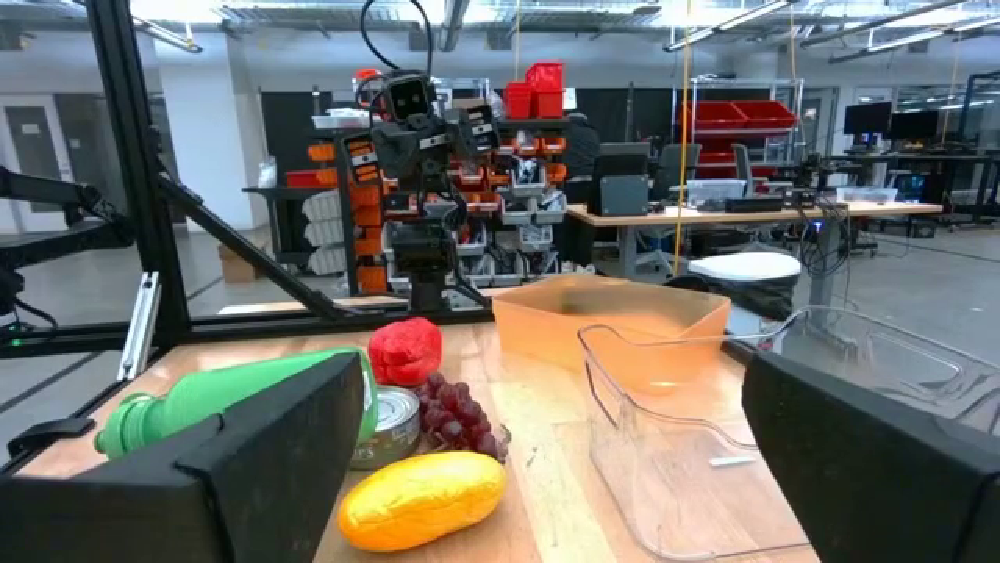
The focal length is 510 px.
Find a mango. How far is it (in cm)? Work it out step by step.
Pixel: (432, 493)
Edge pixels: (339, 526), (503, 471)
Span in the image = sqrt((503 - 339)**2 + (526 - 471)**2) = 173 px
True span ~ 11.3 cm
Distance from the camera = focal length * true span / span in the image = 510 * 11.3 / 173 = 33.3 cm
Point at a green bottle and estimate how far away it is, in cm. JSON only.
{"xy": [150, 416], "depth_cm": 34.5}
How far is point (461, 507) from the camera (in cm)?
33.0
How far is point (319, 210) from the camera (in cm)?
266.9
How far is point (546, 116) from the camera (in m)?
2.10
